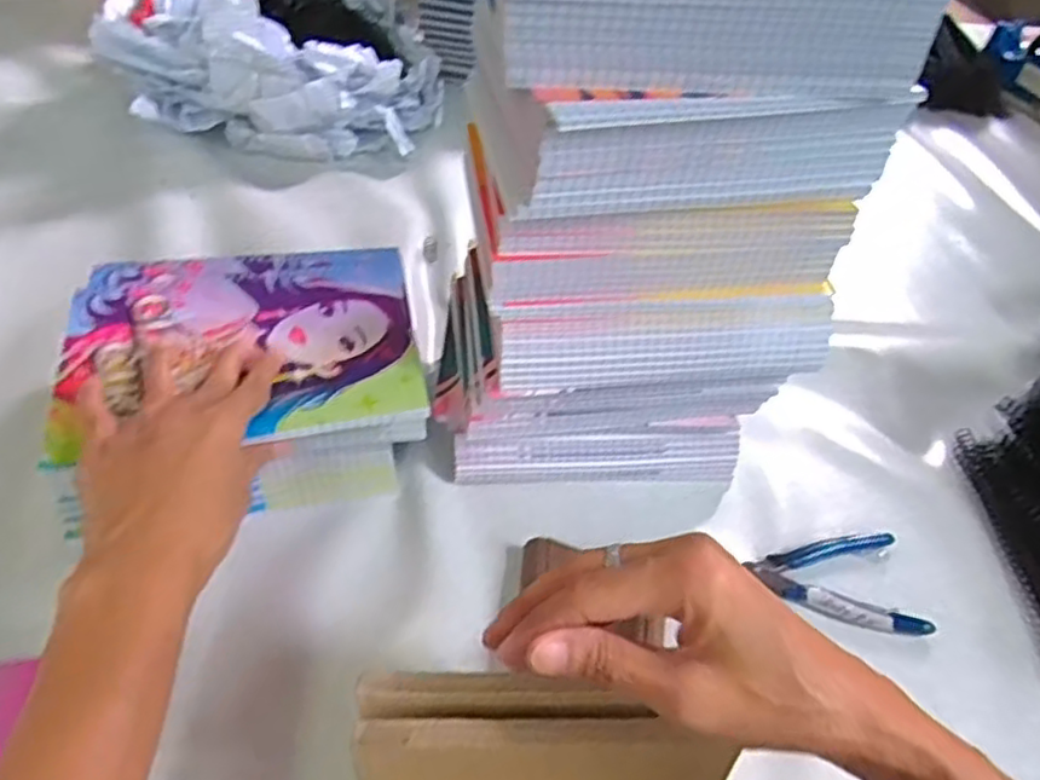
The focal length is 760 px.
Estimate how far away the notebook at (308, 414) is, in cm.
46.6
